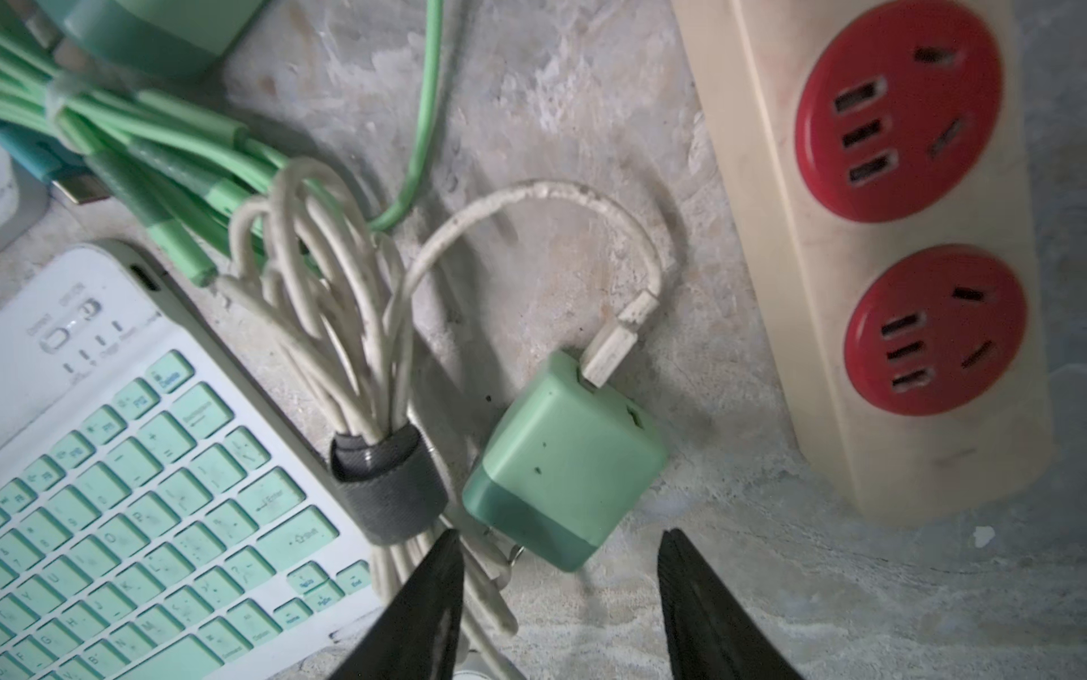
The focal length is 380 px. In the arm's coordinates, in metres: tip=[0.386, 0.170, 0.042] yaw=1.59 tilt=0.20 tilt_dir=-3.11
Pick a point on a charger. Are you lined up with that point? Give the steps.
Charger: at (564, 459)
Spot straight below the gripper: (555, 518)
Error right in the image: about 0.002 m
Error up in the image: about 0.018 m
Image right, in the arm's axes = (cos(yaw), sin(yaw)) = (cos(1.59), sin(1.59)) = (-0.019, 1.000)
Image up, in the arm's axes = (-sin(yaw), cos(yaw)) = (-1.000, -0.019)
Move = error right * image right + error up * image up = 0.002 * (-0.019, 1.000) + 0.018 * (-1.000, -0.019) = (-0.018, 0.002) m
New position = tip + move = (0.386, 0.170) + (-0.018, 0.002) = (0.368, 0.172) m
Distance to move = sqrt((-0.018)^2 + 0.002^2) = 0.018 m
Lined up (within 0.02 m)? 0.018 < 0.02, so yes
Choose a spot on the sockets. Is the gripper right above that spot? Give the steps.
Sockets: at (900, 111)
Spot straight below the gripper: (555, 518)
Error right in the image: about 0.068 m
Error up in the image: about 0.095 m
Image right, in the arm's axes = (cos(yaw), sin(yaw)) = (cos(1.59), sin(1.59)) = (-0.019, 1.000)
Image up, in the arm's axes = (-sin(yaw), cos(yaw)) = (-1.000, -0.019)
Move = error right * image right + error up * image up = 0.068 * (-0.019, 1.000) + 0.095 * (-1.000, -0.019) = (-0.096, 0.066) m
New position = tip + move = (0.386, 0.170) + (-0.096, 0.066) = (0.290, 0.236) m
Distance to move = sqrt((-0.096)^2 + 0.066^2) = 0.116 m
Lined up (within 0.02 m)? 0.116 >= 0.02, so no
